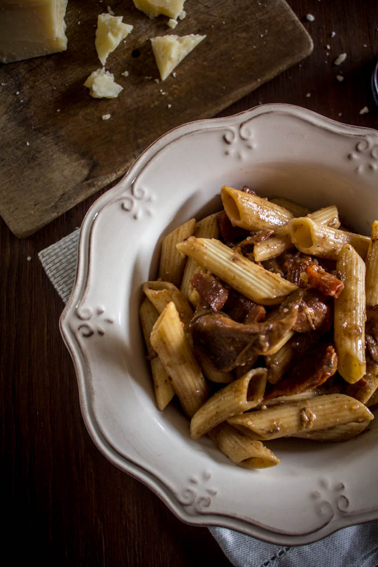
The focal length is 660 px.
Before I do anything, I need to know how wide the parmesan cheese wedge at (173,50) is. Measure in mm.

The breadth of the parmesan cheese wedge at (173,50) is about 16 mm.

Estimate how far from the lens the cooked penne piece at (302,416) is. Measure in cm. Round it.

The cooked penne piece at (302,416) has a depth from the camera of 23 cm.

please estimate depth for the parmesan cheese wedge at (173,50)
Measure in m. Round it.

The depth of the parmesan cheese wedge at (173,50) is 0.32 m.

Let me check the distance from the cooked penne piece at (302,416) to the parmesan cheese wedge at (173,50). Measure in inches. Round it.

The 3D distance between the cooked penne piece at (302,416) and the parmesan cheese wedge at (173,50) comes to 7 in.

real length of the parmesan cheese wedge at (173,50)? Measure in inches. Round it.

The estimate for the length of the parmesan cheese wedge at (173,50) is 1 in.

